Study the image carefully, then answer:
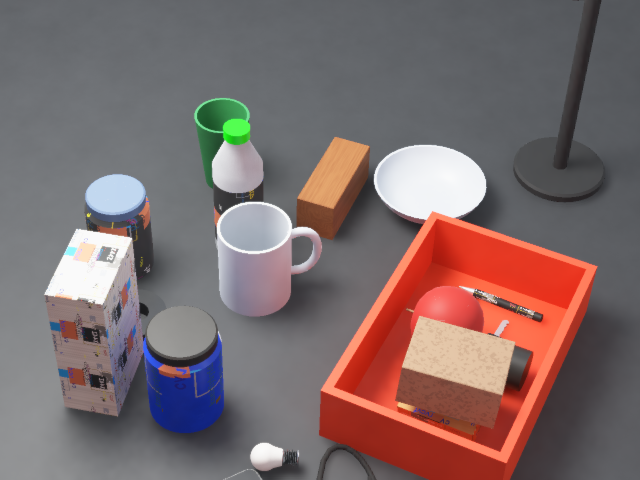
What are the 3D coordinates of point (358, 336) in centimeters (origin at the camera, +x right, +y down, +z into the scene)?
(4.1, 10.2, 137.3)

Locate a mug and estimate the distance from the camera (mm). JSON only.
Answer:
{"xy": [258, 271], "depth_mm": 1439}

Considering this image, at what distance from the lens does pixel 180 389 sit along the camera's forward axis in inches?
51.63

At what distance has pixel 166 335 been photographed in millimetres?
1305

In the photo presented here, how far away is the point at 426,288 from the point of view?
1.524 meters

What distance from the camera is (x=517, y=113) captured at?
1767mm

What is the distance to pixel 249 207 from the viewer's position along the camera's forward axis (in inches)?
58.22

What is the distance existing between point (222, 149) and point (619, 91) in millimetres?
637

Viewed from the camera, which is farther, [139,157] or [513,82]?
[513,82]

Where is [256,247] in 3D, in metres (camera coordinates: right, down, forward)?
(-0.075, 0.009, 1.525)

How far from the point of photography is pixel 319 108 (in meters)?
1.765

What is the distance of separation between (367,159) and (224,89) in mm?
268

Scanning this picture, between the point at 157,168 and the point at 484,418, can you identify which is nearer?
the point at 484,418

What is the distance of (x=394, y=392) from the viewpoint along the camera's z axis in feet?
4.632

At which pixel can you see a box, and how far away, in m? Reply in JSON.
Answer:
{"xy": [96, 321], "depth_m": 1.279}

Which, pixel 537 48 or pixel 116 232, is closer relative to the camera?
pixel 116 232

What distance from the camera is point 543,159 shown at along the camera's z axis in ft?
5.506

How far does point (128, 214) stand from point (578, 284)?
1.685 ft

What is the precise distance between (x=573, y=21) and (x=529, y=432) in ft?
2.574
